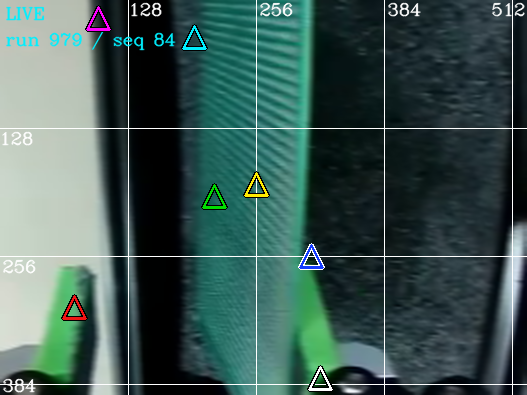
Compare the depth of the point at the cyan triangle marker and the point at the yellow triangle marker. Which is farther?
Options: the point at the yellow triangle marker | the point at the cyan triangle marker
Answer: the point at the cyan triangle marker
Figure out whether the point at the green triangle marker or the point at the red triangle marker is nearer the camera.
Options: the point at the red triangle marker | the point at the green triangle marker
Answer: the point at the red triangle marker
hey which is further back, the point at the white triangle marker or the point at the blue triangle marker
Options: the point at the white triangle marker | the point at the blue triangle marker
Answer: the point at the blue triangle marker
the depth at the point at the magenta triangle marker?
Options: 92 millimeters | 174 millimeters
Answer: 174 millimeters
